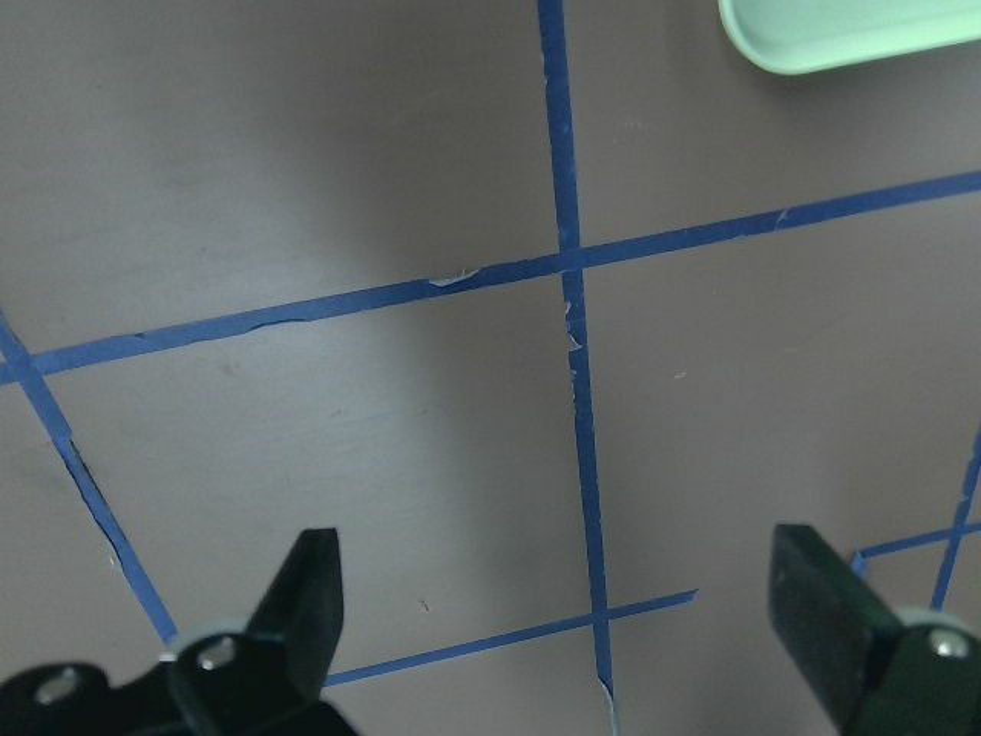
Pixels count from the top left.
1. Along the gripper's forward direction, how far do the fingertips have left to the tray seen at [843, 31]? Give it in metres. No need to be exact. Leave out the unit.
0.17
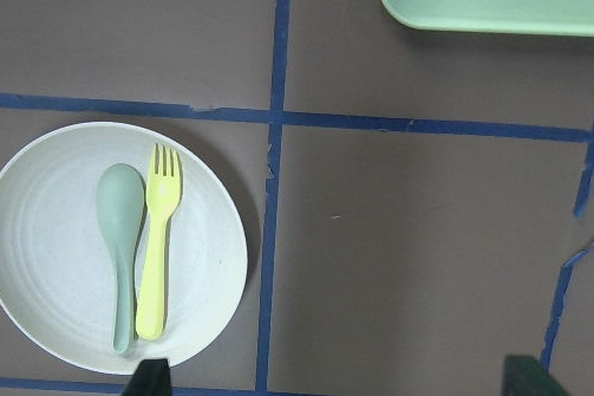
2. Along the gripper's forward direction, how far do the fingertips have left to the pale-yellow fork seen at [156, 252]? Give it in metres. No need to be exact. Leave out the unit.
0.27
